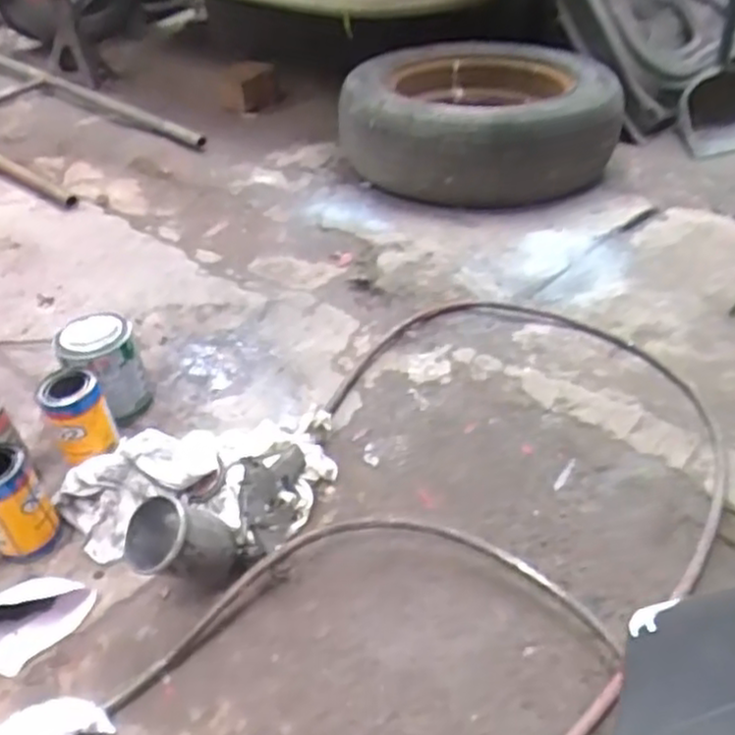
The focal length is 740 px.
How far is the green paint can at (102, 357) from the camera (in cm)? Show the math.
Edge pixels: (67, 322), (150, 404)
Actual size ≈ 16.2 cm
Size in pixels = √((150 − 67)² + (404 − 322)²) = 117 px
Distance from the camera = focal length × actual size / size in pixels = 740 × 16.2 / 117 = 102.5 cm
